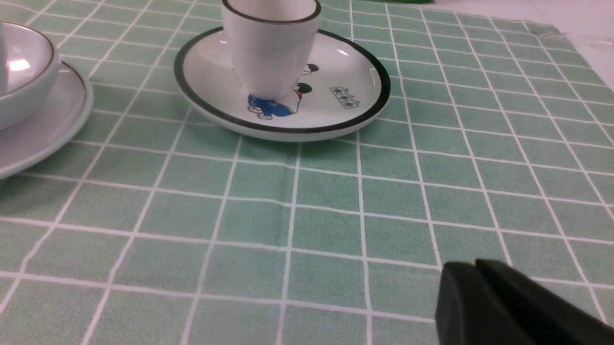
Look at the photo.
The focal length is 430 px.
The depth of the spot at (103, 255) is 25.8 centimeters.
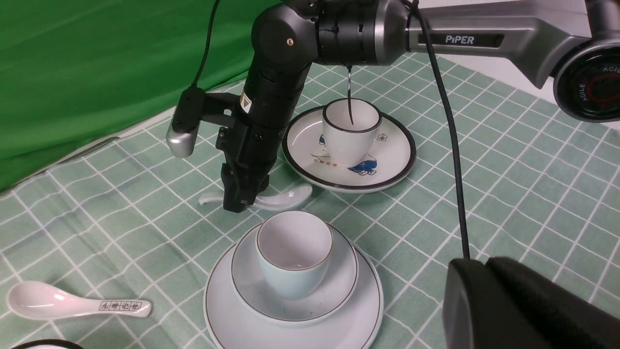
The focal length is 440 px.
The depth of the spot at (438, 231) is 54.3 centimeters.
